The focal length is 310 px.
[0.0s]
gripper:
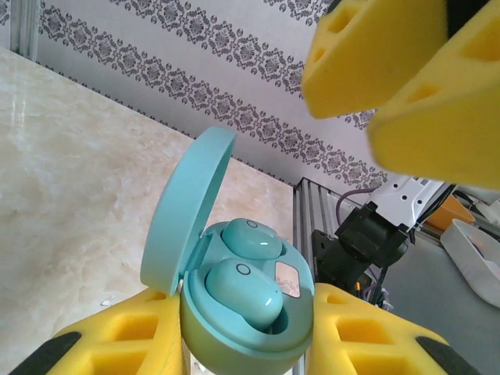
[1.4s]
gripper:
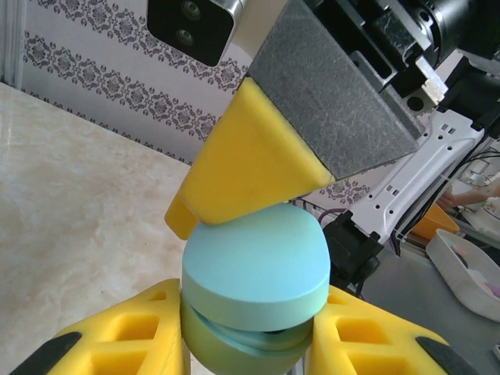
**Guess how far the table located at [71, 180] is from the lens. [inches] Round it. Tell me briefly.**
20in from the camera.

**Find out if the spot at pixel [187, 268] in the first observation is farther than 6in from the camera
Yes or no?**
No

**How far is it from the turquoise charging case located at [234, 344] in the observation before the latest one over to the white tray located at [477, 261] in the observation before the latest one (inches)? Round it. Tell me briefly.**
Best guess: 32in.

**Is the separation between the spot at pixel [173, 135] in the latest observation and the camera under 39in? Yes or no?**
Yes

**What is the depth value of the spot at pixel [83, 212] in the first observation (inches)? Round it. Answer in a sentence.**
It's 15in away.

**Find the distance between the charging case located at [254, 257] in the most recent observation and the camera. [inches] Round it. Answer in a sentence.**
It's 3in away.

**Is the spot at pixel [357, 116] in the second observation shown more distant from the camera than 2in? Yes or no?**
Yes

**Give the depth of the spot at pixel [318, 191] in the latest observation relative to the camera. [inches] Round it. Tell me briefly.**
Around 31in.

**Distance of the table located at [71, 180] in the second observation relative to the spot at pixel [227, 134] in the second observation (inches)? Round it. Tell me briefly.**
Roughly 20in in a straight line.

